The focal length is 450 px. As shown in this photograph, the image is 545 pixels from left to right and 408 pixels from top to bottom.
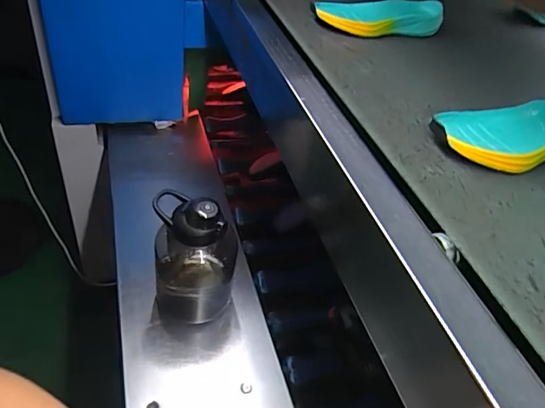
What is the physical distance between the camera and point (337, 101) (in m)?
0.517

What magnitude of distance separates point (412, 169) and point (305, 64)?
8.71 inches

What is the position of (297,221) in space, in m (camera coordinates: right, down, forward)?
(0.055, 0.038, 0.999)

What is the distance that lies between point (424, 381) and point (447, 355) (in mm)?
57

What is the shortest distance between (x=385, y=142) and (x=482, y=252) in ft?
0.511

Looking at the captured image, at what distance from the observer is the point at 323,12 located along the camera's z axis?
682 millimetres

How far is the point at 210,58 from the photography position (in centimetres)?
111.5

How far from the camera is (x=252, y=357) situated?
28.72 inches

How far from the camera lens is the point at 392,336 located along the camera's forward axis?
75.8cm

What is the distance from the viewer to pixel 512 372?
28.2 cm

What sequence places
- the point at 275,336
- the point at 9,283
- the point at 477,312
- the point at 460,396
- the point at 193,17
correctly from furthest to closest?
the point at 9,283
the point at 193,17
the point at 275,336
the point at 460,396
the point at 477,312

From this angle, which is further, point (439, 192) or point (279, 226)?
point (279, 226)

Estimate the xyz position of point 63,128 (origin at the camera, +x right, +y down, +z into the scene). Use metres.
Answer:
(-0.531, -0.192, 1.134)

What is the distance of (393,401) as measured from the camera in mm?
701

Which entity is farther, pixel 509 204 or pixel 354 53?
pixel 354 53

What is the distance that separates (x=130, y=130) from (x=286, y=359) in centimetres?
72.6

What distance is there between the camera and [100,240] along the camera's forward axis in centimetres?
141.6

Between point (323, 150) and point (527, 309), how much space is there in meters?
0.743

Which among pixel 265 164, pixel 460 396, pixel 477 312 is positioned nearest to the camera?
pixel 477 312

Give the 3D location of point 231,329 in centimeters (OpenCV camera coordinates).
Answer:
(-6.9, 21.2, 75.8)

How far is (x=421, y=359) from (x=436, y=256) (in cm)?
45.7

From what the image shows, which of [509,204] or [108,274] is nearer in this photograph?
[509,204]

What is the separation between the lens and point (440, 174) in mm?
445
